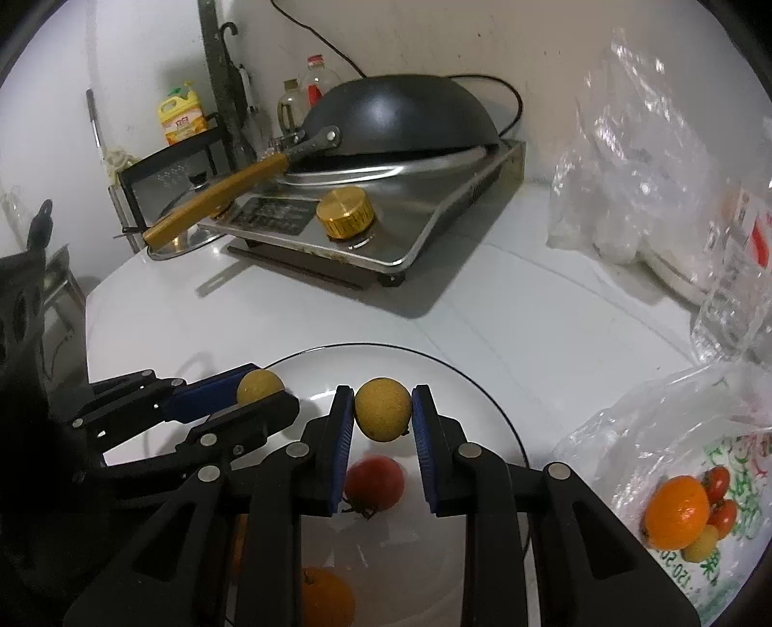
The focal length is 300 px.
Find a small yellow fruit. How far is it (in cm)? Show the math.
Position in the image: (381, 401)
Opposite edges: (383, 377), (383, 442)
Size in the image = 442 - 377 = 65 px
True size ≈ 2.6 cm
Distance from the camera = focal length * true size / size in the image = 300 * 2.6 / 65 = 12.0 cm
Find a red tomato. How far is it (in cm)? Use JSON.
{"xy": [374, 486], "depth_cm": 11.5}
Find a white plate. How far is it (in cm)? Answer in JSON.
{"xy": [400, 560], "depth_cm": 10.5}
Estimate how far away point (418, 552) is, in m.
0.107
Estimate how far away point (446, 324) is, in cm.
22.6
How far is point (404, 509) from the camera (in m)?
0.125
